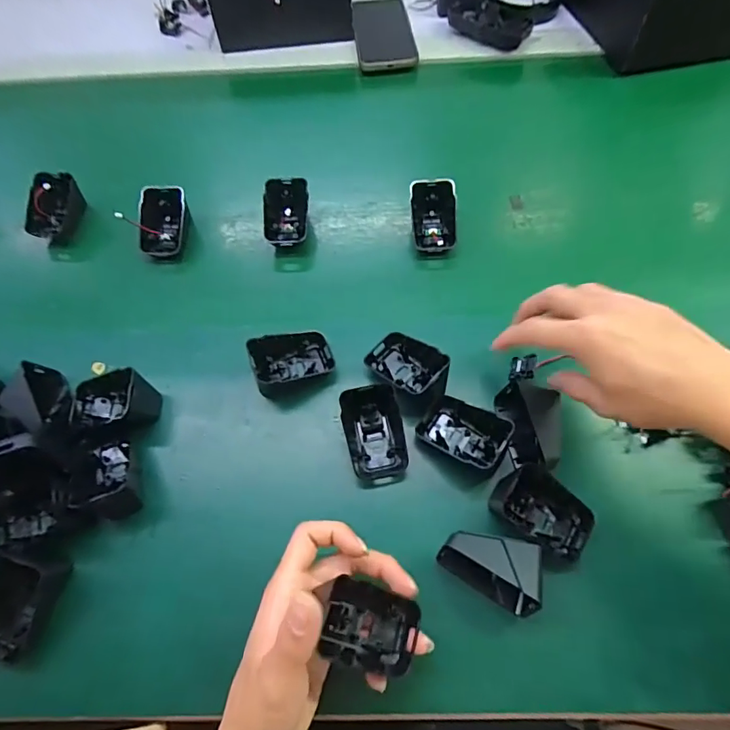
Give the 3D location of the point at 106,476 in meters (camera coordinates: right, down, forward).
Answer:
(-0.205, 0.088, 0.383)

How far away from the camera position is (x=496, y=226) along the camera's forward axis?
3.239 feet

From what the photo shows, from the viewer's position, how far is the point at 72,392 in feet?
1.37

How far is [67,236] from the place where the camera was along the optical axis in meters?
0.50

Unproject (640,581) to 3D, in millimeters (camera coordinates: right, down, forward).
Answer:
(228, 179, 399)

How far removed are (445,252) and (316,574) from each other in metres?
0.31

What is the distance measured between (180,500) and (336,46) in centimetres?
61.3

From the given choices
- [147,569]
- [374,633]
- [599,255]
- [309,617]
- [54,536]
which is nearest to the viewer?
[309,617]

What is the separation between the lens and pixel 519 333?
1.113 ft

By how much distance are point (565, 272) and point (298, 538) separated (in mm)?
876

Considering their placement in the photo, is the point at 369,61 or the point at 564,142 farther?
the point at 564,142

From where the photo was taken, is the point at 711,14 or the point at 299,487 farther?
the point at 711,14

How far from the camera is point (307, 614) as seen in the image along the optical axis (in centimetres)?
23.7

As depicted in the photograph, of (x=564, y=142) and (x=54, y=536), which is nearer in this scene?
(x=54, y=536)

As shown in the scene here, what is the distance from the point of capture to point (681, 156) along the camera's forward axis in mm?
798

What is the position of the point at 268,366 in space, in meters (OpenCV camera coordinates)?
(-0.079, 0.001, 0.397)

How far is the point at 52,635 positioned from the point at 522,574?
0.34 meters

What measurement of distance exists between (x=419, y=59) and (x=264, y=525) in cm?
59.0

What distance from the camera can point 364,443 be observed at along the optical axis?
1.281 ft

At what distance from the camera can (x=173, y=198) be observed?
482 millimetres

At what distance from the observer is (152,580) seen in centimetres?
40.0

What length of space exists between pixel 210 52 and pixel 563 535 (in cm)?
72.7

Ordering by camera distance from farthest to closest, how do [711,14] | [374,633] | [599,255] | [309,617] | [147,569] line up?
[599,255] > [711,14] > [147,569] > [374,633] > [309,617]
